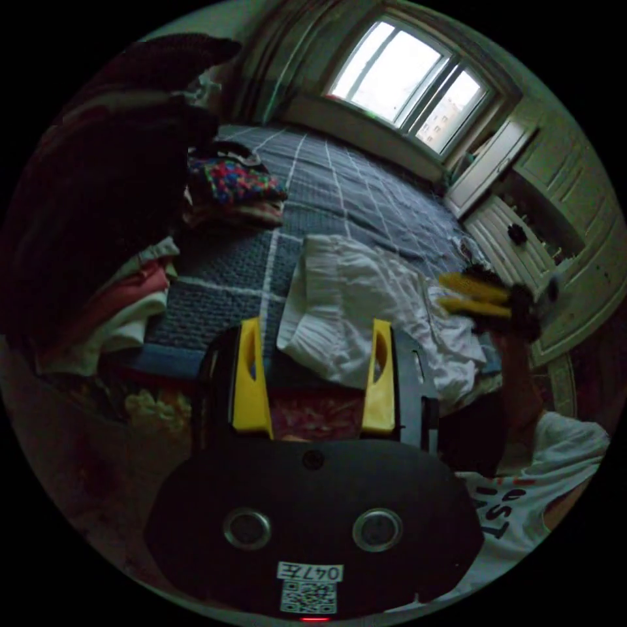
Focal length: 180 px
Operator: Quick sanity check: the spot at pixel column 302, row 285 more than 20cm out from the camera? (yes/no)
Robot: yes
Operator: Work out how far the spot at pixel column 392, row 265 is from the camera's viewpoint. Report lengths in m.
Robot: approximately 0.452m
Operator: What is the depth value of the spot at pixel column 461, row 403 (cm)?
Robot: approximately 42.9cm
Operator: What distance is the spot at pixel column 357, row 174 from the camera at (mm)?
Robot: approximately 940mm
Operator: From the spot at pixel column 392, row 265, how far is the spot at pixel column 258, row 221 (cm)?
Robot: approximately 35.3cm
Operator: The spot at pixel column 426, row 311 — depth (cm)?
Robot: approximately 46.6cm
